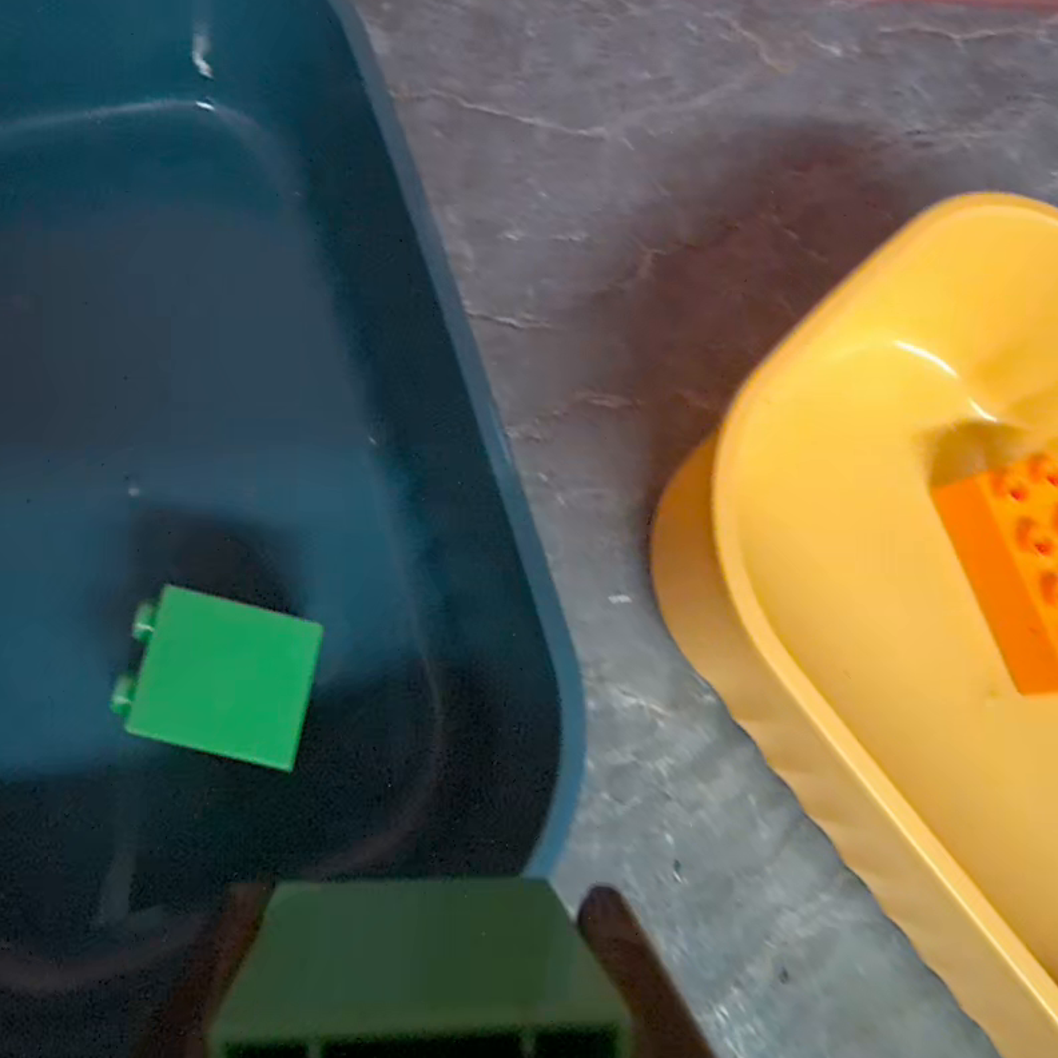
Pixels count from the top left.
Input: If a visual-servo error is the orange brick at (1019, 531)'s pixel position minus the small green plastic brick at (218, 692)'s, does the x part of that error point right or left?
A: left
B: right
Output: B
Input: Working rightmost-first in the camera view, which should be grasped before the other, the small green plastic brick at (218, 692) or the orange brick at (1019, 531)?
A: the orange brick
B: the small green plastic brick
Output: A
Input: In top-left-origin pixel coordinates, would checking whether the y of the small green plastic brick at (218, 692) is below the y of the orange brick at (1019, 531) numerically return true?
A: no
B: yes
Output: A
